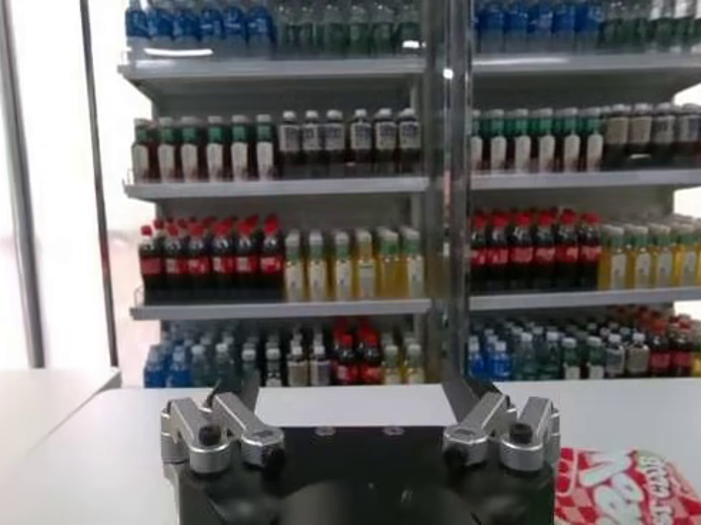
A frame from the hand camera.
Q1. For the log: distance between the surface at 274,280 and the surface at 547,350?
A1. roughly 0.85 m

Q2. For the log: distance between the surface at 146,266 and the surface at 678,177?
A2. roughly 1.60 m

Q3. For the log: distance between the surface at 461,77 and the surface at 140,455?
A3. roughly 1.19 m

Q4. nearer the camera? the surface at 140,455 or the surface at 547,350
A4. the surface at 140,455

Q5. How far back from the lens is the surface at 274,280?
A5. roughly 1.40 m

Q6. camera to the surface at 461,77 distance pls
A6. roughly 1.29 m

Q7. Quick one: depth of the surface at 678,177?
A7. roughly 1.45 m

